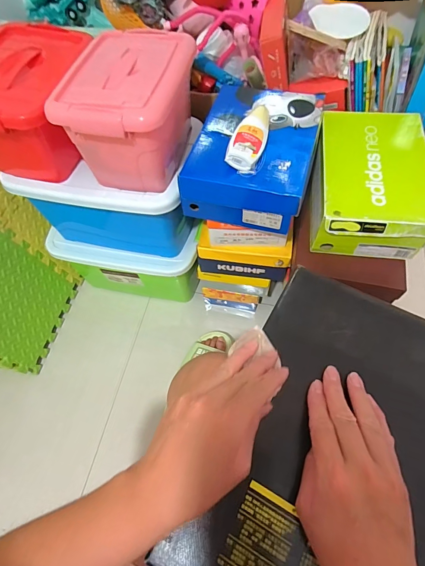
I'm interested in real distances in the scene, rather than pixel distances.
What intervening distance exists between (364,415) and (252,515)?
119mm

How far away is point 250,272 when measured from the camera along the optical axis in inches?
30.88

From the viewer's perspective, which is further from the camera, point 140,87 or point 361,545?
point 140,87

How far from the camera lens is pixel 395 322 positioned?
30.9 centimetres

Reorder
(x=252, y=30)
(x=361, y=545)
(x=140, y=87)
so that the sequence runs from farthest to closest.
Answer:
(x=252, y=30)
(x=140, y=87)
(x=361, y=545)

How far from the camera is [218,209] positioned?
0.61 meters

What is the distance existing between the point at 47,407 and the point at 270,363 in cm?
101.7

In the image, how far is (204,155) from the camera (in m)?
0.56

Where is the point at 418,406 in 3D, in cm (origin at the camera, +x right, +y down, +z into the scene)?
(17.9, 10.8, 28.9)

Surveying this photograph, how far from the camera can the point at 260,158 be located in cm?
57.6

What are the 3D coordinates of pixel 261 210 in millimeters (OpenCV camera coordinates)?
(85, -126, 575)

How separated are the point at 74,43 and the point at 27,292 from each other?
605 mm

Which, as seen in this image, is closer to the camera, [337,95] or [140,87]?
[140,87]

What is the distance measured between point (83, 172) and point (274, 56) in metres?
0.45

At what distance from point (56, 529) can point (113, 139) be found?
48.6 centimetres

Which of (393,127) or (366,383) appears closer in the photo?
(366,383)

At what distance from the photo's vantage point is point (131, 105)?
48.9 centimetres

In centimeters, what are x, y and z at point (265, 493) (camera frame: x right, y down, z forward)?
(4.3, 17.0, 26.9)

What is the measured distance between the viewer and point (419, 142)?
639 mm

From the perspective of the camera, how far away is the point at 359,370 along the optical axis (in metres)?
0.31

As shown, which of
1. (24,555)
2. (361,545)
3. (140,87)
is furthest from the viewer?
(140,87)

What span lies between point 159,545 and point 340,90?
81.6cm

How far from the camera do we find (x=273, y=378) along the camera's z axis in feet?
0.91
